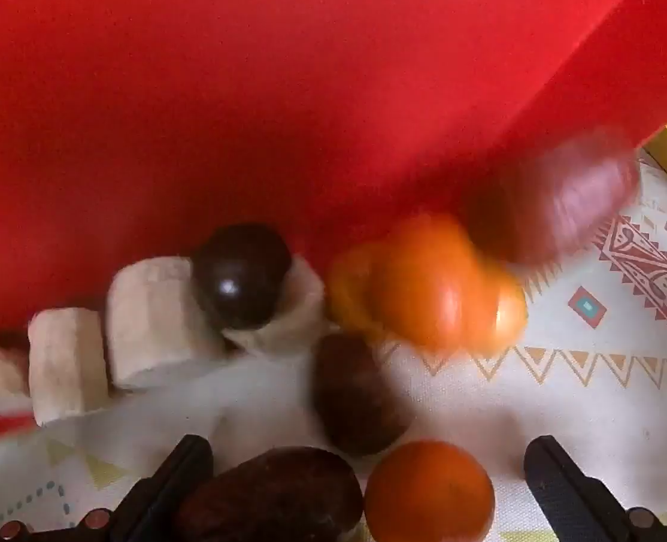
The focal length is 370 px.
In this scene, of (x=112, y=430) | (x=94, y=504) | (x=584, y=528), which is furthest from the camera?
(x=112, y=430)

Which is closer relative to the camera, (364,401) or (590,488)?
(590,488)

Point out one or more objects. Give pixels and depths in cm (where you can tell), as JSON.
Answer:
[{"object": "reddish fruit", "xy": [551, 203]}, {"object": "dark plum", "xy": [243, 275]}, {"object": "red box", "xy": [251, 78]}, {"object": "dark brown fruit", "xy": [270, 520], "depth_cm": 6.8}]

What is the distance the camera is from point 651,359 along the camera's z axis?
11.7 centimetres

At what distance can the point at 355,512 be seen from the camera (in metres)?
0.077

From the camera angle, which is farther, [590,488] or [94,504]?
[94,504]

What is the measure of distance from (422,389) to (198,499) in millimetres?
83

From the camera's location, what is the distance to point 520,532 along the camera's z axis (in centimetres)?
8.0

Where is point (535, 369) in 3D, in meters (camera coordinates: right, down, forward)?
(0.077, 0.036, 0.122)

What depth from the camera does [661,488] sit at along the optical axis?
77 millimetres

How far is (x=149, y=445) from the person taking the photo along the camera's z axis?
0.112m

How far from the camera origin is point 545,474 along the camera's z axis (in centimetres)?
7.6

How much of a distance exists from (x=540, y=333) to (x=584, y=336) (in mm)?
22

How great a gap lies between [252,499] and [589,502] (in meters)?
0.078

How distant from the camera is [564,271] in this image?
0.158 m

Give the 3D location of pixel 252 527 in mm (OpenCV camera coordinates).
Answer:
(-20, 56, 66)

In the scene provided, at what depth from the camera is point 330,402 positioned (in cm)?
9.9

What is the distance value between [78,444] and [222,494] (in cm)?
9.2
